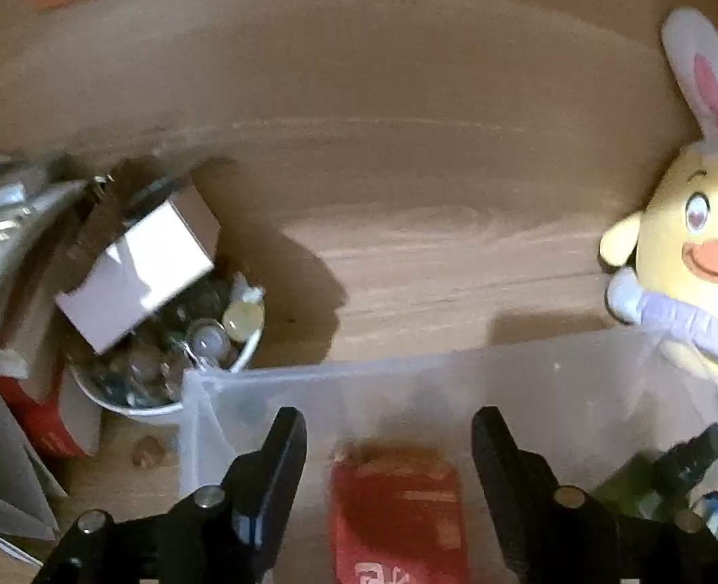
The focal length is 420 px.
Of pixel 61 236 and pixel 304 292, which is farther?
pixel 304 292

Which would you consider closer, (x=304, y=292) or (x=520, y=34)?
(x=520, y=34)

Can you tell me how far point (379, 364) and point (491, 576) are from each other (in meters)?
0.119

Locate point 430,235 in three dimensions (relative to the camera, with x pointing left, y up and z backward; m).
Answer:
(-0.048, 0.038, -0.275)

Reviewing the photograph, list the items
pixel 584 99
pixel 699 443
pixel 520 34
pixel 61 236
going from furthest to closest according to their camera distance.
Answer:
pixel 584 99, pixel 520 34, pixel 61 236, pixel 699 443

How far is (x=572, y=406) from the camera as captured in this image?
232 mm

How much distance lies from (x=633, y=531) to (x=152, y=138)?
245mm

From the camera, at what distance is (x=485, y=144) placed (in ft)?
0.780

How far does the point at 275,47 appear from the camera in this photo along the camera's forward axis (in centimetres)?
17.6

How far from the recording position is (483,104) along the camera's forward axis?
219 mm

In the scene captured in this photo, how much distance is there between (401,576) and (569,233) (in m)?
0.281

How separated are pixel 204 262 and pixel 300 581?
0.147m

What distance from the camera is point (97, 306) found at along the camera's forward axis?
154mm

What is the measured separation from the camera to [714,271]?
0.200 metres

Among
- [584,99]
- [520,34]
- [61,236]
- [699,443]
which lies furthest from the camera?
[584,99]

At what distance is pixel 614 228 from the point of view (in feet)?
0.992

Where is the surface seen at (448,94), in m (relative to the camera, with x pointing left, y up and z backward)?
(-0.049, 0.112, -0.212)

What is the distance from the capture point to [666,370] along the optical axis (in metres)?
0.196

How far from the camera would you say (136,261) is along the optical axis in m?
0.153

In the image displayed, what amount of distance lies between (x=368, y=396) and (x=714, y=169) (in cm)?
27.6

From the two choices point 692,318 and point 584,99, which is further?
point 584,99

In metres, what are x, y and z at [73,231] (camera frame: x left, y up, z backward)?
(0.145, 0.032, -0.172)

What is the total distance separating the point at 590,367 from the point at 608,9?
22.7 cm
